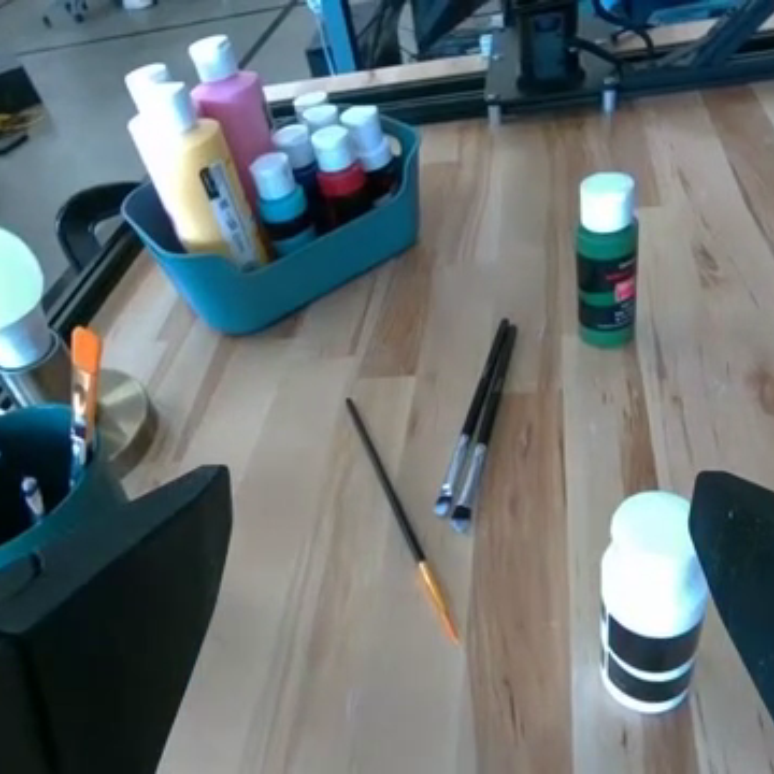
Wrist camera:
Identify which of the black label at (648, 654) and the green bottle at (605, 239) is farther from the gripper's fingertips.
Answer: The green bottle
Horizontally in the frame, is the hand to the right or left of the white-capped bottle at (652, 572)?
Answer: Left
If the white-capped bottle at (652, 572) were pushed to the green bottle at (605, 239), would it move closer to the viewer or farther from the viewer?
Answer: Farther
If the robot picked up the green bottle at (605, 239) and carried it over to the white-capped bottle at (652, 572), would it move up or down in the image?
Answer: Down
